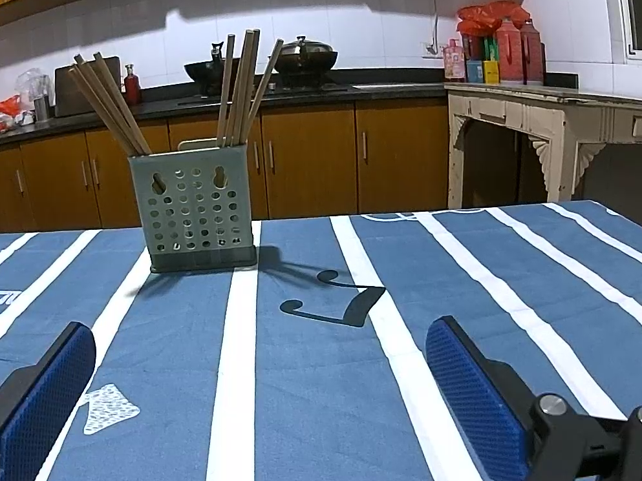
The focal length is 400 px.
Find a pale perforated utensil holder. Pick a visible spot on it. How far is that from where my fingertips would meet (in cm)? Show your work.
Where the fingertips would meet: at (265, 318), depth ≈ 12.9 cm
Pale perforated utensil holder: at (192, 192), depth ≈ 43.9 cm
Forward = object depth − fingertip depth = 43.9 − 12.9 = 31.0 cm
Right of the fingertips ≈ -7.8 cm
Down from the fingertips ≈ -5.4 cm
Straight-line distance = √(forward² + right² + down²) = √(31.0² + (-7.8)² + (-5.4)²) = 32.4 cm
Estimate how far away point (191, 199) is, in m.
0.441
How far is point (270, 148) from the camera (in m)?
1.607
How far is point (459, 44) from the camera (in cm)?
188.9
